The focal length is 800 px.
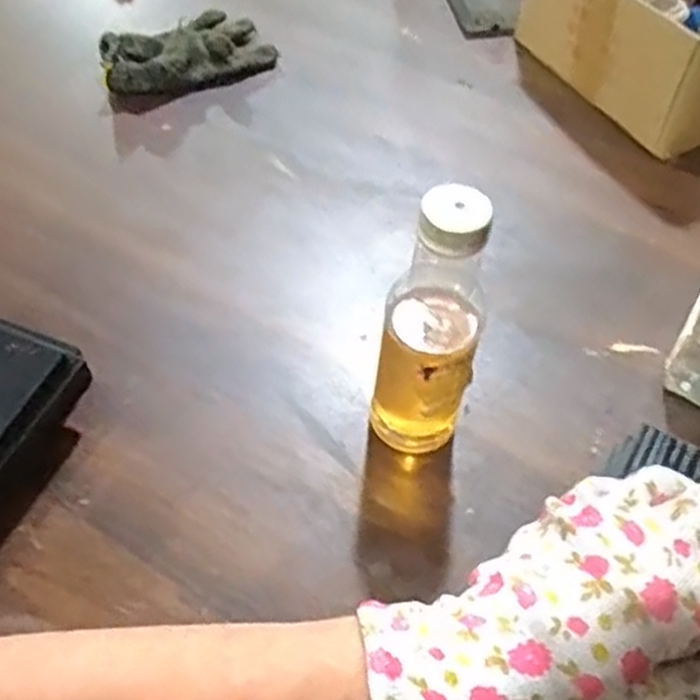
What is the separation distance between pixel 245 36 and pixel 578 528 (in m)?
0.708

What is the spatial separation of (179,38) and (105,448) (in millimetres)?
458

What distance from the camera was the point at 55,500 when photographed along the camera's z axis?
540 mm

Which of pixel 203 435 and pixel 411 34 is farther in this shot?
pixel 411 34

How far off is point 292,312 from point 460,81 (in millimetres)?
345

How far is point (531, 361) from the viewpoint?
2.137 feet

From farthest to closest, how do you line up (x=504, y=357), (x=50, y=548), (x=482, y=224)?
1. (x=504, y=357)
2. (x=50, y=548)
3. (x=482, y=224)

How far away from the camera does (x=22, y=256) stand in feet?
2.348

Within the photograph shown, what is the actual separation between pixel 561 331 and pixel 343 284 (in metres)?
0.183

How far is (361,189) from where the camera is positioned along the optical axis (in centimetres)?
73.1

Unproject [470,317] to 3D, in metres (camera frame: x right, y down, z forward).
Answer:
(0.074, -0.019, 0.500)

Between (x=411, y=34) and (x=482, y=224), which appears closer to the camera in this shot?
(x=482, y=224)

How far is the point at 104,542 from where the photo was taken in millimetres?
529

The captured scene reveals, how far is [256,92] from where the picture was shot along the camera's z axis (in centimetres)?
81.0

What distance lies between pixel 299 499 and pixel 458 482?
0.372ft

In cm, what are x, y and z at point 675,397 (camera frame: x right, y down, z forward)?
(24.9, 3.7, 62.5)

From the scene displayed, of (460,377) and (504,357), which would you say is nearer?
(460,377)

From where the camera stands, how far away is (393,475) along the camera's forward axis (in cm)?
57.2

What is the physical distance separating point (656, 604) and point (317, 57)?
71.4cm

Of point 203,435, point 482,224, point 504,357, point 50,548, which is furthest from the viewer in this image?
point 504,357

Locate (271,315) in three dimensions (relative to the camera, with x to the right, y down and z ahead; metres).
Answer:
(-0.065, -0.028, 0.665)

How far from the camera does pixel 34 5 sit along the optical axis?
3.036ft

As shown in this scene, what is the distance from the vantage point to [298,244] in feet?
2.324
